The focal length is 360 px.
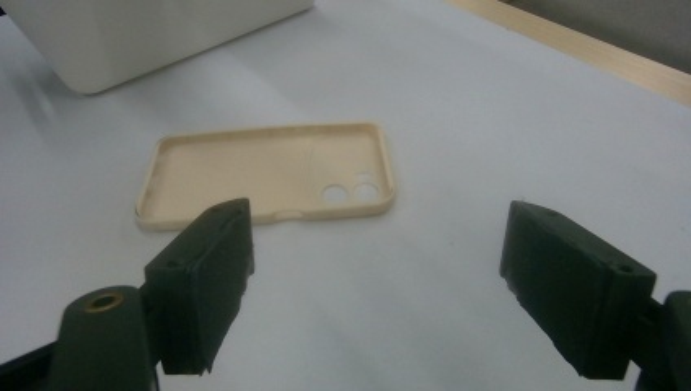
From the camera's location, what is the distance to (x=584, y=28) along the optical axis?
1.720 metres

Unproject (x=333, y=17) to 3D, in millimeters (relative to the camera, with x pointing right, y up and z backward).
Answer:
(-13, 196, -388)

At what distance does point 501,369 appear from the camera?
0.173 meters

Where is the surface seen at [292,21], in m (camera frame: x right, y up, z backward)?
(-0.057, 0.187, -0.382)

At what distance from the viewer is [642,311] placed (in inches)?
2.55

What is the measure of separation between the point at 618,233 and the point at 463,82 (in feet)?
0.558

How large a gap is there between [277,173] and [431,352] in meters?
0.150

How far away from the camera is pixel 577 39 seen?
1.278 ft

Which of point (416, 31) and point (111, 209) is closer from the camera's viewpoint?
point (111, 209)

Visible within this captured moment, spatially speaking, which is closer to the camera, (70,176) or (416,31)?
(70,176)

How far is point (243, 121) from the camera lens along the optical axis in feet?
0.936

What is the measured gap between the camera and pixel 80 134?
0.276 metres

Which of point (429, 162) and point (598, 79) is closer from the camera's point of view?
point (429, 162)

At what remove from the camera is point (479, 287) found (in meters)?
0.200

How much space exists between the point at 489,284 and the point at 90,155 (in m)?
0.290

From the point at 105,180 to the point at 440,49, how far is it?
0.310 metres

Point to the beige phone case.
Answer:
(269,170)

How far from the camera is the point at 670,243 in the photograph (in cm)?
21.1
